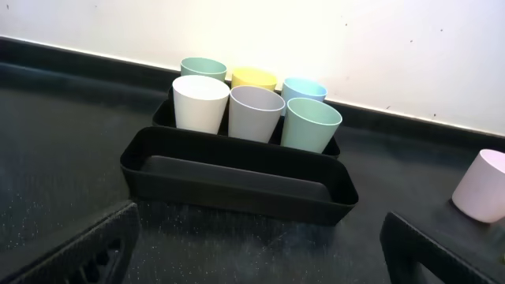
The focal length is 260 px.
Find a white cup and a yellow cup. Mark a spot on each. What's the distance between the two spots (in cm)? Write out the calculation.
White cup: pixel (192, 113), depth: about 32.9 cm
Yellow cup: pixel (258, 75), depth: about 45.3 cm
Offset across the image: about 12.3 cm
Depth offset = 45.3 - 32.9 = 12.4 cm
Straight-line distance = sqrt(offset across the image^2 + depth offset^2) = sqrt(12.3^2 + 12.4^2) = 17.5 cm
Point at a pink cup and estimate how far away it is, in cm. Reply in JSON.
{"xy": [479, 192], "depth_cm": 34.3}
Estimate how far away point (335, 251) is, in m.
0.27
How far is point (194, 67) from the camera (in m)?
0.44
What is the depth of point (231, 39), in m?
0.46
